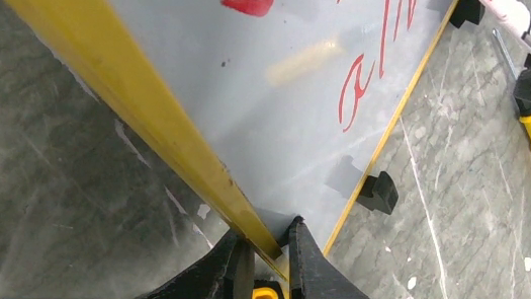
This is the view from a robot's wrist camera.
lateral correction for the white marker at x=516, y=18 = right
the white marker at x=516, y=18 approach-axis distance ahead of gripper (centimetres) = 6.9
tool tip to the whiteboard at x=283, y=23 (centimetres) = 8.1
